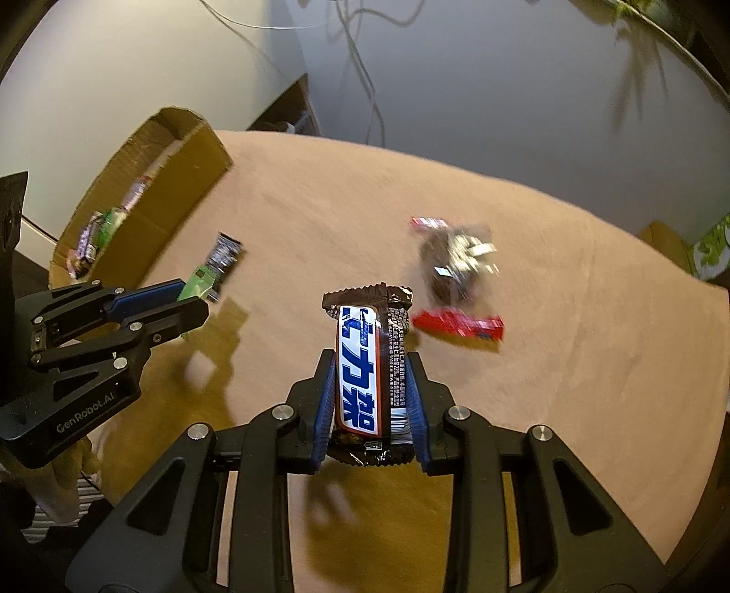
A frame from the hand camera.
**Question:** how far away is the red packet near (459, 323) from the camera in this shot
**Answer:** I'd estimate 0.147 m.

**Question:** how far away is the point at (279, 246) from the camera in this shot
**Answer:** I'd estimate 0.199 m.

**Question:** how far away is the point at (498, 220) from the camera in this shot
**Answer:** I'd estimate 0.184 m.

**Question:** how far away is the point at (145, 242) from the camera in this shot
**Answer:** I'd estimate 0.198 m.

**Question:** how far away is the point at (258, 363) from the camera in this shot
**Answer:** I'd estimate 0.171 m.

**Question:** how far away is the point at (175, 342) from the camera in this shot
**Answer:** I'd estimate 0.183 m.

